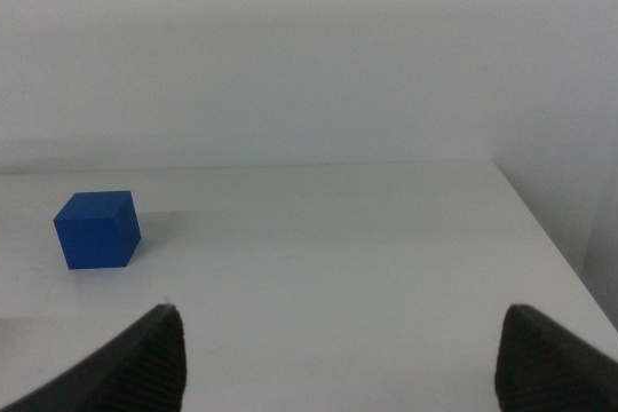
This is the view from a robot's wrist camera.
Q1. How broad is the blue cube at (97,227)?
A1. 7.0 cm.

Q2. For this image, determine the depth of the blue cube at (97,227).
A2. 43.3 cm.

